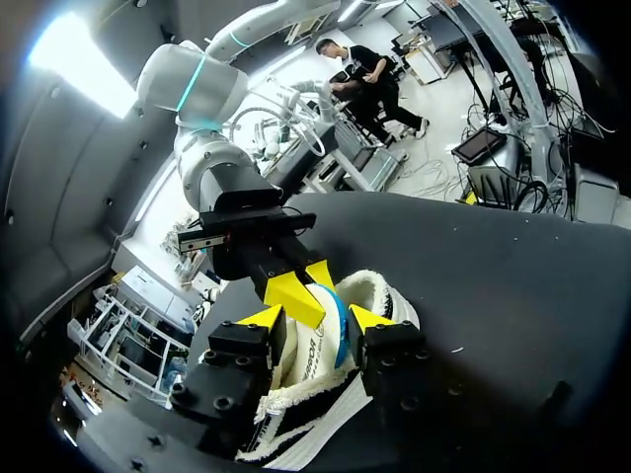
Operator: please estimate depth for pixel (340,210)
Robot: 35.6 centimetres.
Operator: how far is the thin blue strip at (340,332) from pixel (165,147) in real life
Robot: 485.9 centimetres.
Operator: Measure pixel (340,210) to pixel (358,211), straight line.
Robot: 5.4 centimetres.
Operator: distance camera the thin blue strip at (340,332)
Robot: 10.6 centimetres.
